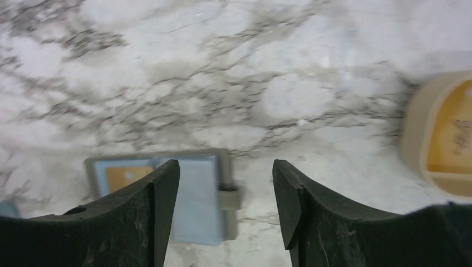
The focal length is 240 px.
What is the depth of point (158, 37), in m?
0.231
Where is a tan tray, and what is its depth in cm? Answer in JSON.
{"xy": [413, 130], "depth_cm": 20.6}
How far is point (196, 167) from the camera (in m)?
0.246
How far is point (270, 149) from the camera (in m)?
0.245
